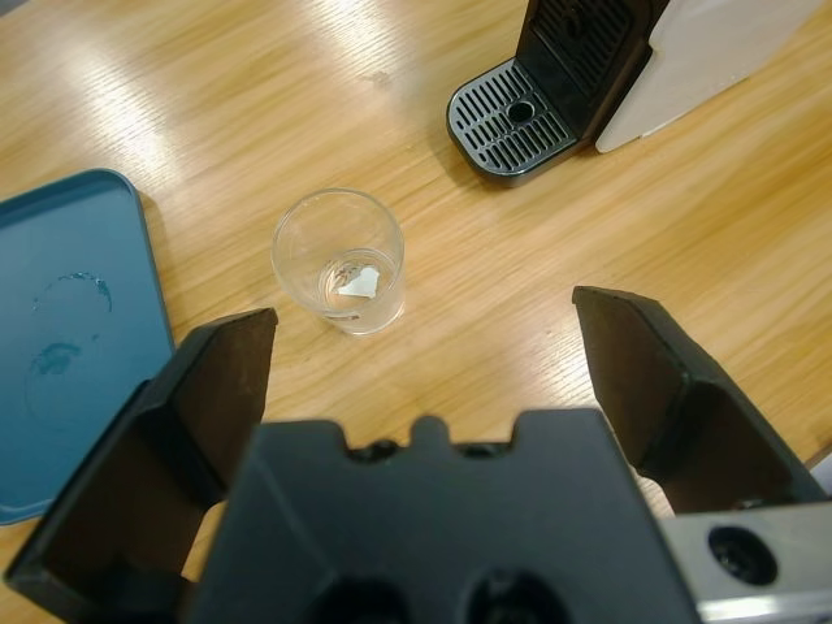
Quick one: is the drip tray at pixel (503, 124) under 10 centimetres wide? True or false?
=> true
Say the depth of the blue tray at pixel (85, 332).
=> Close to 28.1 centimetres.
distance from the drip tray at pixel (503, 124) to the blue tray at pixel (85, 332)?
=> It comes to 34.4 centimetres.
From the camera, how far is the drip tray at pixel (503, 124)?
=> About 28.4 centimetres.
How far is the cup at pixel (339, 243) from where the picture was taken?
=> Depth: 29.5 centimetres.
